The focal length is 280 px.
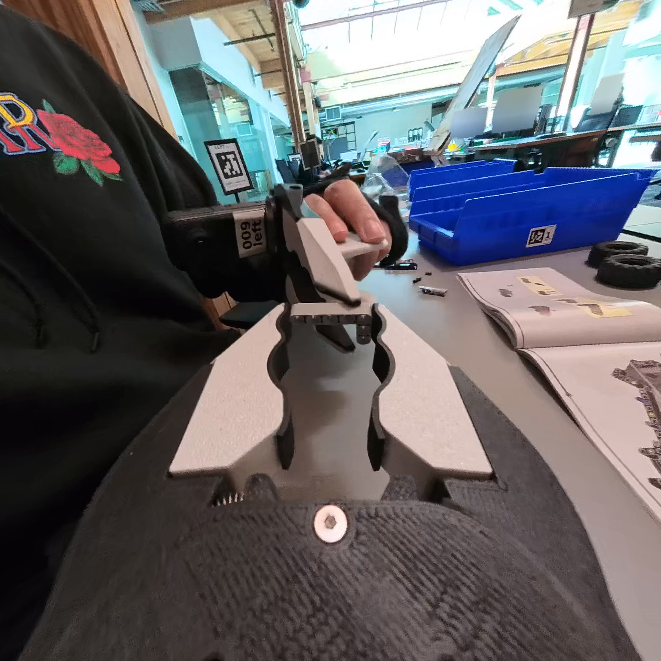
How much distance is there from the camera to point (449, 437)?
69 millimetres

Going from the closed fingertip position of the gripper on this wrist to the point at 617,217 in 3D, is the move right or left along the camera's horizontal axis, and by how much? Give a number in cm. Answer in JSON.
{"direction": "right", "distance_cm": 44.3}

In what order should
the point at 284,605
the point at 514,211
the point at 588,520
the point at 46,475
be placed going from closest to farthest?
the point at 284,605 → the point at 588,520 → the point at 46,475 → the point at 514,211

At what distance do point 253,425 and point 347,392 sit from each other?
18.1 cm

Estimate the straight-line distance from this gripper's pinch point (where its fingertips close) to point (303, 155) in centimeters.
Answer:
394.3

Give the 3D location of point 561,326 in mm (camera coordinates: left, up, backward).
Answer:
(-214, 3, -258)

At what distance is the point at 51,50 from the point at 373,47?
6.87m

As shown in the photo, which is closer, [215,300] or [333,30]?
[215,300]

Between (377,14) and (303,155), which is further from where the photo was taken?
(377,14)

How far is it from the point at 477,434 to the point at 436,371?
0.02 metres

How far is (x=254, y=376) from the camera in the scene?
8.7cm

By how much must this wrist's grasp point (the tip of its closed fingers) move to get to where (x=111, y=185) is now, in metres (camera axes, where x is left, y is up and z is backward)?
(0.200, 0.118, -0.101)

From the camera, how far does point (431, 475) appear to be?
0.206 feet

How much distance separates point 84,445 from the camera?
180 millimetres

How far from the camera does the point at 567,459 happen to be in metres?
0.17

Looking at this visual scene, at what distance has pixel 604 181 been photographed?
392 millimetres

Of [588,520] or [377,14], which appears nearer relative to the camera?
[588,520]

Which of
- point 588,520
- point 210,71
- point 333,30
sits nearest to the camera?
point 588,520

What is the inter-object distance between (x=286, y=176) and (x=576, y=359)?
10.914 ft

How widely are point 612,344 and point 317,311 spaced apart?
0.889 ft

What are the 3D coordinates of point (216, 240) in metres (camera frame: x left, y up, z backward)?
(0.093, 0.074, -0.226)

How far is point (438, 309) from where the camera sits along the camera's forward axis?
0.35m

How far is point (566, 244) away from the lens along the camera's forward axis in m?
0.45

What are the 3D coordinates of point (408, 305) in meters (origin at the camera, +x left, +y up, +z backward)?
(-0.104, 0.033, -0.368)

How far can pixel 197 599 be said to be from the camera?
4.1cm

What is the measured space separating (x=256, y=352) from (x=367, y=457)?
0.13m

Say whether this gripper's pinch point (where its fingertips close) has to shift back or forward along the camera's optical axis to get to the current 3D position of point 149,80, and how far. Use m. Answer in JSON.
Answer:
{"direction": "forward", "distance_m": 0.517}
